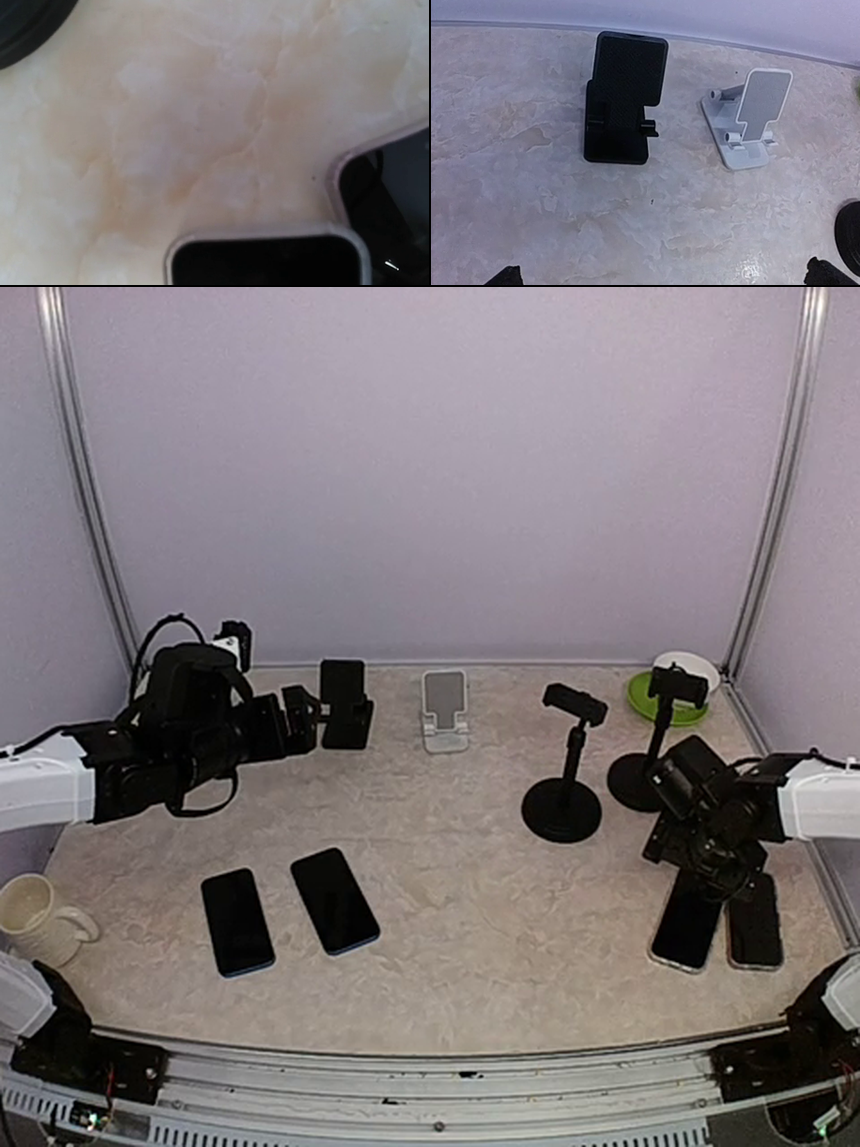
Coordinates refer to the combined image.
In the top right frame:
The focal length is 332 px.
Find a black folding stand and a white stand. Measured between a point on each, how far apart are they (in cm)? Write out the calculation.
Black folding stand: pixel (624, 98), depth ≈ 31.7 cm
White stand: pixel (750, 117), depth ≈ 36.9 cm
Difference in the image plane ≈ 13.8 cm
Depth difference = 36.9 − 31.7 = 5.2 cm
Distance = √(difference in the image plane² + depth difference²) = √(13.8² + 5.2²) = 14.7 cm
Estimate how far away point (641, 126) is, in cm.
33.2
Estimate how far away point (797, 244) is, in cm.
35.0
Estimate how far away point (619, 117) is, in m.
0.322
